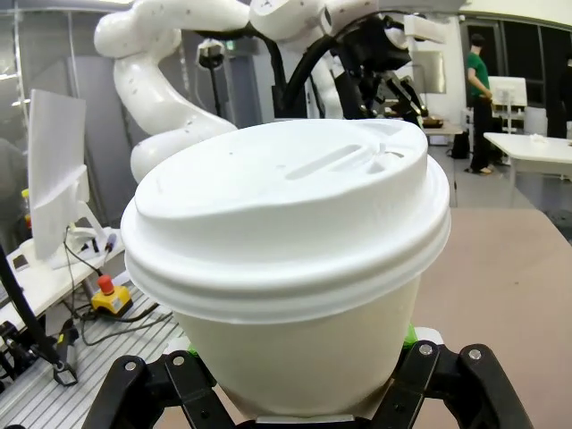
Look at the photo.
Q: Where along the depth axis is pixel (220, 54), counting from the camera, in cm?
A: The depth is 196.1 cm.
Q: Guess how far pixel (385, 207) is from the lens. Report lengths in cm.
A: Estimated at 6.5 cm.
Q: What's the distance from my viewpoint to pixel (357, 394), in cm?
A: Somewhere near 9.3 cm.
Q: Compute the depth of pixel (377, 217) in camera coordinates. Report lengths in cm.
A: Approximately 6.4 cm.
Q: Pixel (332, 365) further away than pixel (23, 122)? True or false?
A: False.
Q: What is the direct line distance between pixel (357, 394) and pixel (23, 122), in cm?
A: That's roughly 319.6 cm.
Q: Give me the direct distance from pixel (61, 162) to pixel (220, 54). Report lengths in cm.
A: About 155.9 cm.
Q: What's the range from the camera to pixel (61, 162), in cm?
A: That's 74.5 cm.
